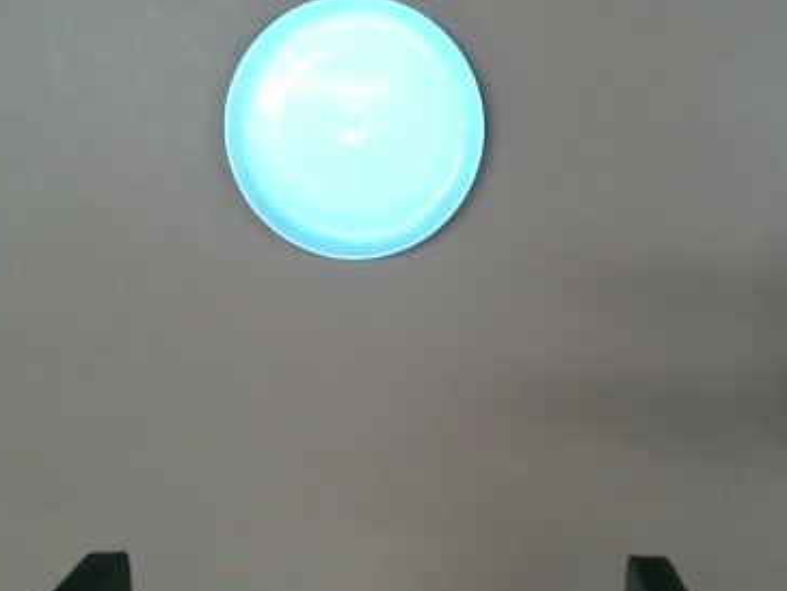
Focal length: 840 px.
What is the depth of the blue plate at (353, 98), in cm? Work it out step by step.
Real span ≈ 18.4 cm
Opposite edges: (225, 127), (483, 127)
Span in the image = 483 − 225 = 258 px
Distance from the camera = focal length × real span ÷ span in the image = 840 × 18.4 ÷ 258 = 59.9 cm
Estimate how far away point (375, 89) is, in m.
0.599
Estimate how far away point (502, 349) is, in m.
0.633
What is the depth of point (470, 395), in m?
0.640
